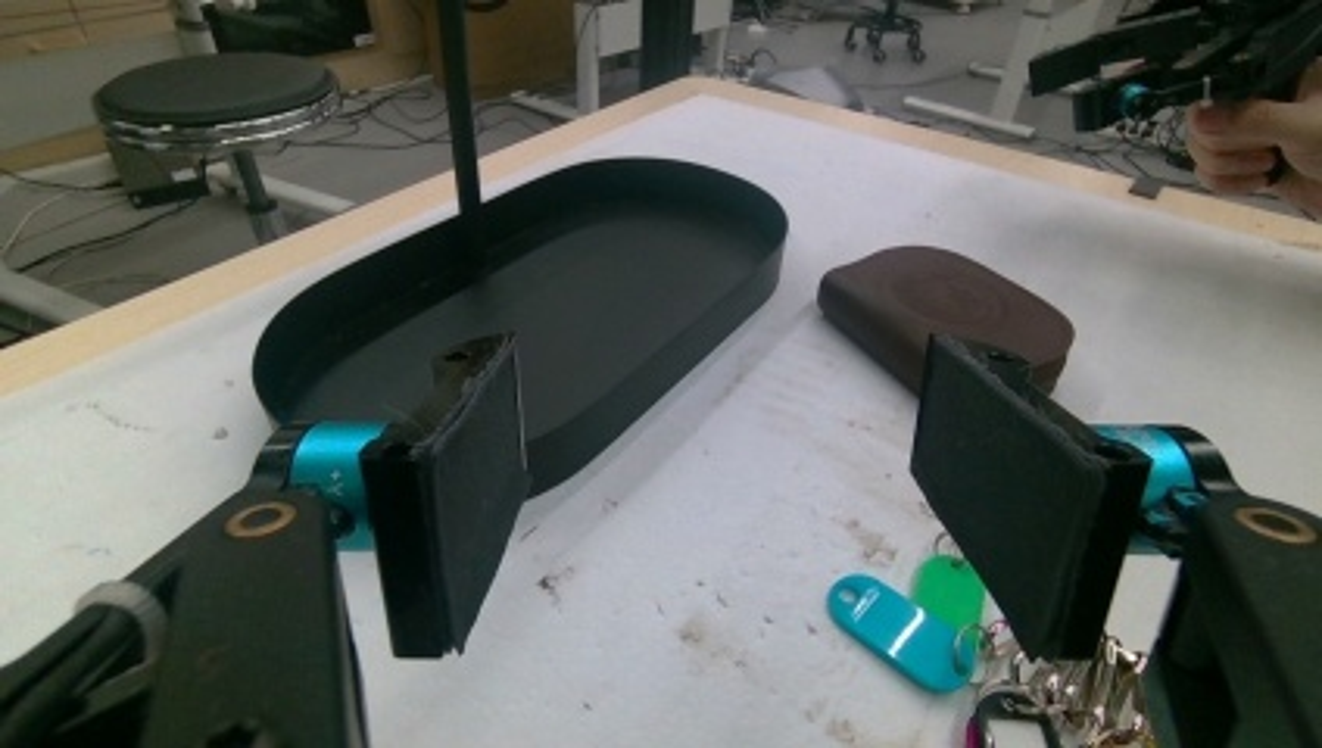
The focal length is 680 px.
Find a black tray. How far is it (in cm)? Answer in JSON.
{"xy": [625, 266], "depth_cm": 39.1}
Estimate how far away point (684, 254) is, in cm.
40.4
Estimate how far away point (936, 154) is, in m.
0.59
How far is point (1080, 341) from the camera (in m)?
0.35
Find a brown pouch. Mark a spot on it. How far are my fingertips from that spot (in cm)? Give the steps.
Where the fingertips would meet: pixel (718, 418), depth: about 11.4 cm
Brown pouch: pixel (915, 291), depth: about 33.1 cm
Forward = object depth - fingertip depth = 33.1 - 11.4 = 21.7 cm
Right of the fingertips: about 11.5 cm
Down from the fingertips: about -4.8 cm
Straight-line distance = sqrt(forward^2 + right^2 + down^2) = sqrt(21.7^2 + 11.5^2 + (-4.8)^2) = 25.0 cm
